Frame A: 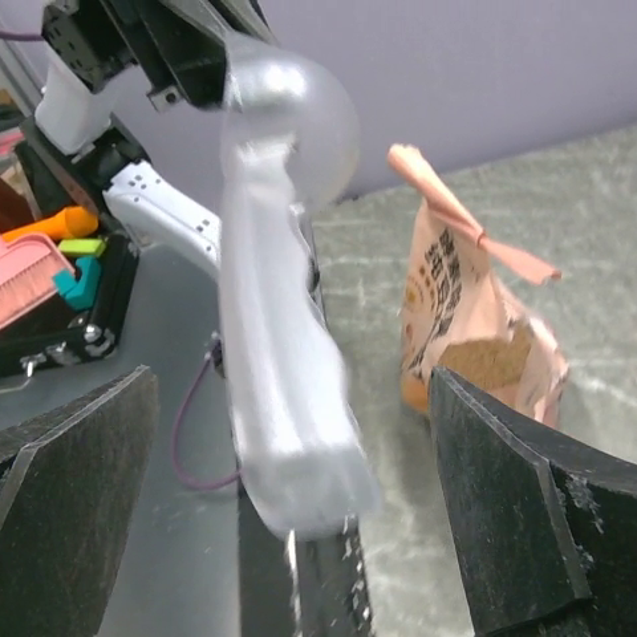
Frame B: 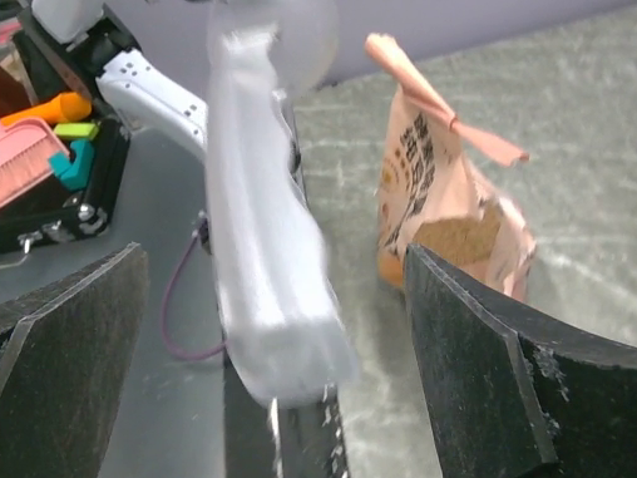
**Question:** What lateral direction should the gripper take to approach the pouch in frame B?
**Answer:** right

